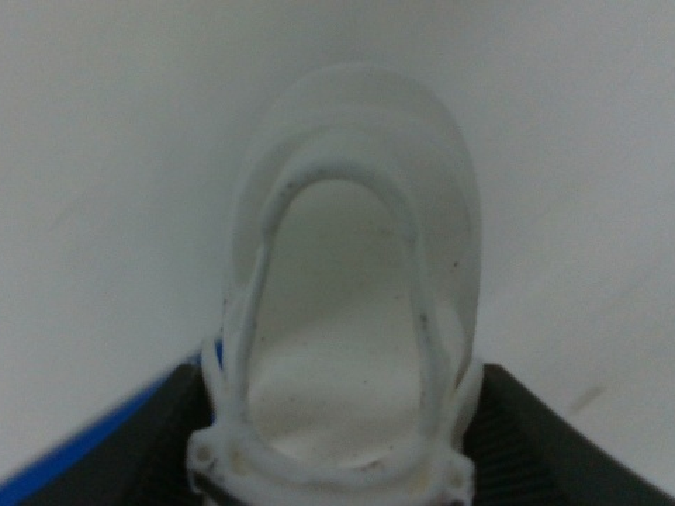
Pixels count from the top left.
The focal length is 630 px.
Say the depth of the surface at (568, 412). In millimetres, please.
188 mm or so.
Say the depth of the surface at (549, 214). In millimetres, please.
179 mm or so.
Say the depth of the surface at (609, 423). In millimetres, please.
188 mm or so.
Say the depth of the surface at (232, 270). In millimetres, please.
179 mm or so.
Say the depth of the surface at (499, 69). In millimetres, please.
174 mm or so.
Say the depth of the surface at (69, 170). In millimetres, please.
183 mm or so.
